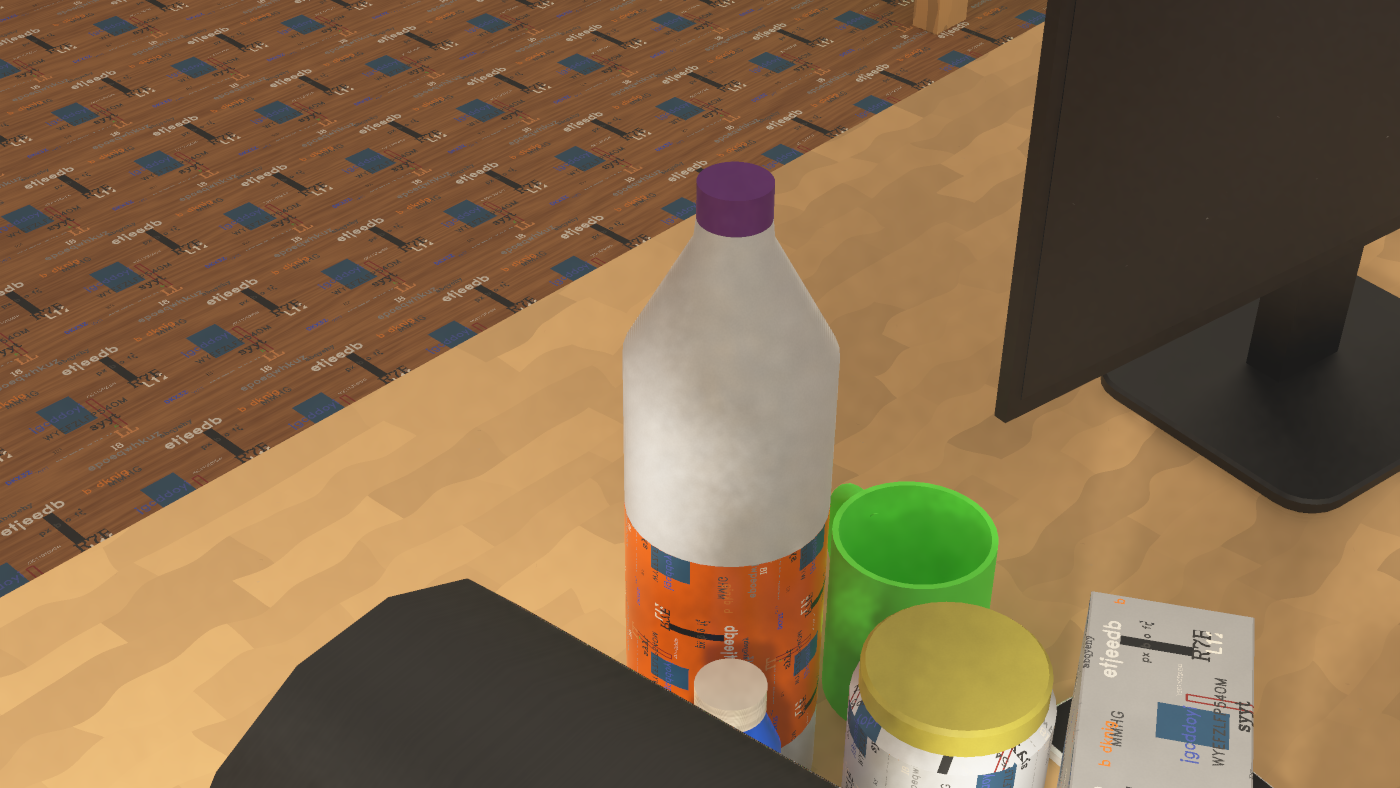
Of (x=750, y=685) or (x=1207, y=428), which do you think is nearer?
(x=750, y=685)

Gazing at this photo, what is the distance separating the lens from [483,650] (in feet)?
1.188

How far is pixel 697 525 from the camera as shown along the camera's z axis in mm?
782

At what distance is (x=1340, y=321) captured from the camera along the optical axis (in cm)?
116.1

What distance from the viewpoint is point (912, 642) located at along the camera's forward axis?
81.1 centimetres

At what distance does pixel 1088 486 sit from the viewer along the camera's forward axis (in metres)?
1.085

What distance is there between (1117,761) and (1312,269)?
0.508 meters

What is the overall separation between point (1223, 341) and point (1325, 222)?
0.133m

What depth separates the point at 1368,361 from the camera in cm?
116.9

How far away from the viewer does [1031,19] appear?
3.185 metres

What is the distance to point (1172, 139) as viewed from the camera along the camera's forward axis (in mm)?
939

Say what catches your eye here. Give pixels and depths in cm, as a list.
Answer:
- bottle (730, 460): 76.0 cm

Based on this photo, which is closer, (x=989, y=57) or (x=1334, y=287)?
(x=1334, y=287)

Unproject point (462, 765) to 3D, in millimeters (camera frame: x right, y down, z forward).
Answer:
(-42, 65, 338)

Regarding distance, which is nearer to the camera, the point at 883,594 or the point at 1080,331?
the point at 883,594

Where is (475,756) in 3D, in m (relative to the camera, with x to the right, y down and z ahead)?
(-0.039, 0.064, 0.340)

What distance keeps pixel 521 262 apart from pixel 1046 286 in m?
1.684

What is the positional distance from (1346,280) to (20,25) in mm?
2525
